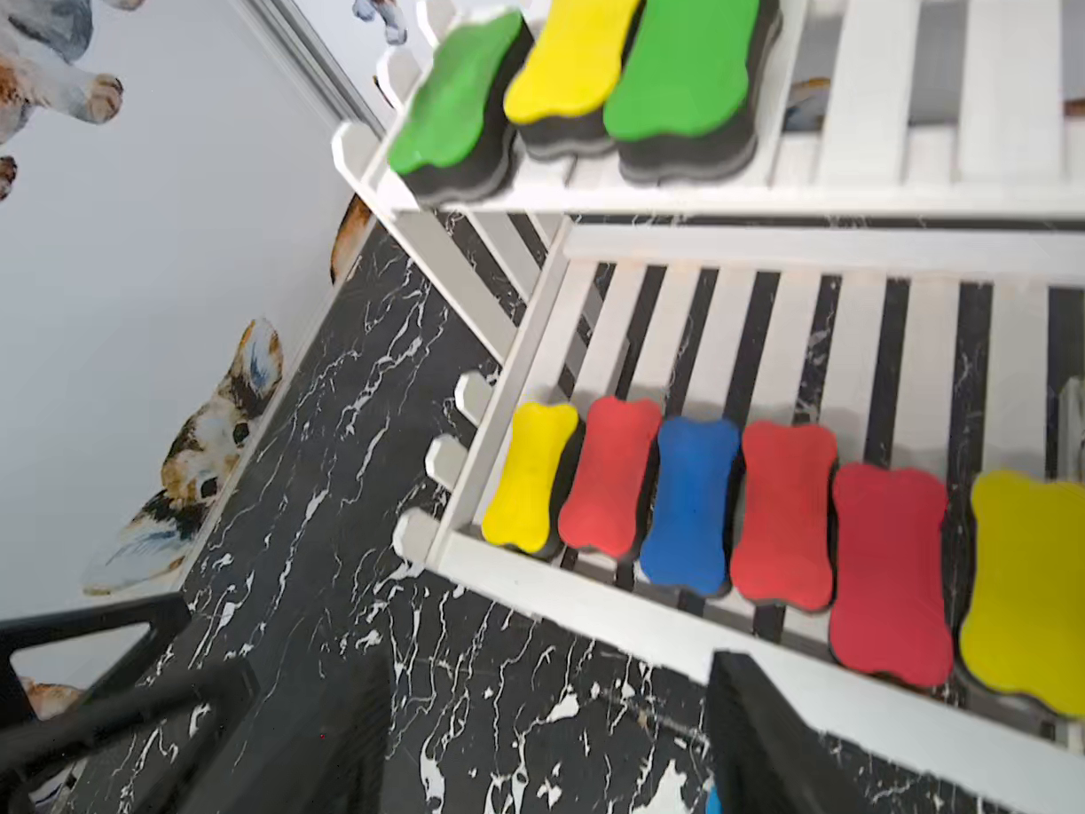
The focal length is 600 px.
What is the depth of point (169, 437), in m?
0.619
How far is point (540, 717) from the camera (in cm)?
38.4
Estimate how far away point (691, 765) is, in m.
0.340
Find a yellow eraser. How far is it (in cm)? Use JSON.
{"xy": [1033, 648], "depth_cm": 19.2}
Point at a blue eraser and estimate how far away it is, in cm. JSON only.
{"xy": [684, 559], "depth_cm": 24.6}
